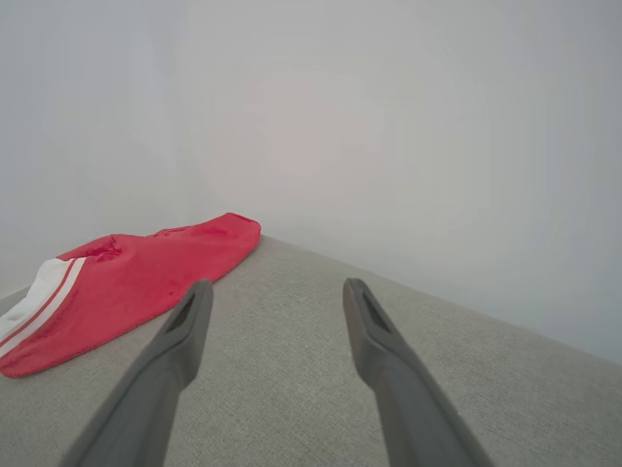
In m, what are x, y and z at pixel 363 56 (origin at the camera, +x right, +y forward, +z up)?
(0.080, 0.499, 0.268)

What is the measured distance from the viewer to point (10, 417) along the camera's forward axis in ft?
0.805

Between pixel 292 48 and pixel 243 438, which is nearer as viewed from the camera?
pixel 243 438

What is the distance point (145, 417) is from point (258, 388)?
0.233 m

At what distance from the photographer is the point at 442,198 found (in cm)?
51.4

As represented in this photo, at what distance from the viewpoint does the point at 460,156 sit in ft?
1.577

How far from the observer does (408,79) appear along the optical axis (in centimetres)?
47.9

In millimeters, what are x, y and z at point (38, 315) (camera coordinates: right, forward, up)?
(-283, 300, -86)

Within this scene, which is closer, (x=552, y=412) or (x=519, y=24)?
(x=552, y=412)

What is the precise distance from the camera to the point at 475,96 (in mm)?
447

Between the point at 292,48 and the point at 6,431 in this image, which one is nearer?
the point at 6,431

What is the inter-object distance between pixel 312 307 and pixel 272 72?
44.6 cm

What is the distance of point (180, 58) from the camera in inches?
27.57

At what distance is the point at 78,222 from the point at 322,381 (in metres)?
0.640

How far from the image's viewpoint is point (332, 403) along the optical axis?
266mm

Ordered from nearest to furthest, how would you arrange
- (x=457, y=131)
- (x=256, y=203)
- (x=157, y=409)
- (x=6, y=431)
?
(x=157, y=409) → (x=6, y=431) → (x=457, y=131) → (x=256, y=203)

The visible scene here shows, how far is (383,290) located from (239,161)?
1.491ft

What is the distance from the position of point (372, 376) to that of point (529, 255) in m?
0.489

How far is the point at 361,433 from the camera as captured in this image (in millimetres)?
246

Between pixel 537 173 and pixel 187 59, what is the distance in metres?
0.691

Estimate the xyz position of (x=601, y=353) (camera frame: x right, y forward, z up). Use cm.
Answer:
(39.5, 47.2, -16.3)

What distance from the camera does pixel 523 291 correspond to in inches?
19.72

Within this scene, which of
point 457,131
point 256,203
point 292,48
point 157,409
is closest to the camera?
point 157,409
